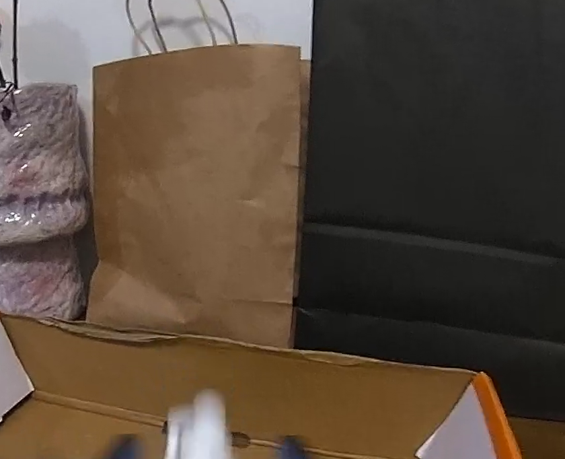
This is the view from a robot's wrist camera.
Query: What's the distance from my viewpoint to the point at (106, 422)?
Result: From where the picture was taken, the point at (106, 422) is about 30.6 cm away.
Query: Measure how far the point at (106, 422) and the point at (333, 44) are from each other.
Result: As the crow flies, the point at (106, 422) to the point at (333, 44) is 31.0 cm.
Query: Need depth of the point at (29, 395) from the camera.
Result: As far as I can tell, the point at (29, 395) is 32.2 cm from the camera.
